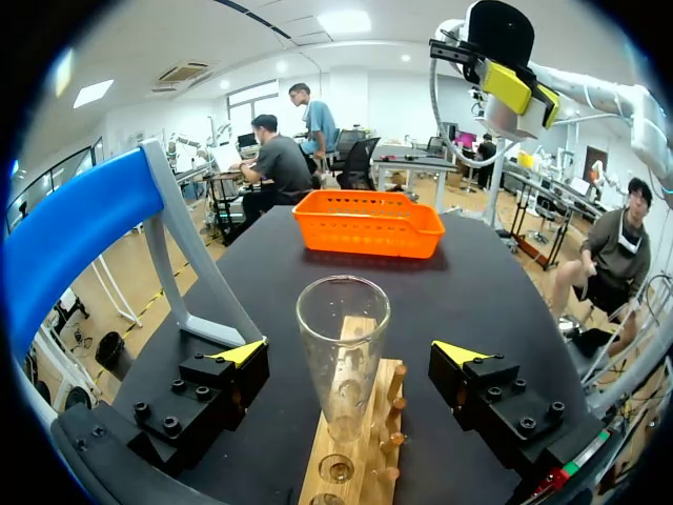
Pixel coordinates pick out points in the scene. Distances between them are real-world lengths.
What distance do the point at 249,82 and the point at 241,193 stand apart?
3.84m

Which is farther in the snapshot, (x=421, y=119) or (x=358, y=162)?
(x=421, y=119)

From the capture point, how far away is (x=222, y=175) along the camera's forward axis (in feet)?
5.23

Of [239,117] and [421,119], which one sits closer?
[421,119]

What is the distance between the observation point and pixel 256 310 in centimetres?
32.7

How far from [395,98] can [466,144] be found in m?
1.88

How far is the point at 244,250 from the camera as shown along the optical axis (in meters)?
0.47

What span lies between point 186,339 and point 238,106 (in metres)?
6.60

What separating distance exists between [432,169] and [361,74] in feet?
13.13

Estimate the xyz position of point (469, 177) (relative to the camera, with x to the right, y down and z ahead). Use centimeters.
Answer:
(236.2, -166.8, 363.7)

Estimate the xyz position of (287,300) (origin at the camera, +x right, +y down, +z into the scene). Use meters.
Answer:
(-0.096, 0.059, 0.346)

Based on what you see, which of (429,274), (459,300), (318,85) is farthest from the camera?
(318,85)

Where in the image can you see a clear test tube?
(343, 347)

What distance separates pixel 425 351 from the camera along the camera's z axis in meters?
0.26

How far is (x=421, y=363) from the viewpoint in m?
0.25

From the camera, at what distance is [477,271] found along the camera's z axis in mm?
394

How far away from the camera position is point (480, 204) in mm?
3105

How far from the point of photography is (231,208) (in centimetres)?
227.6
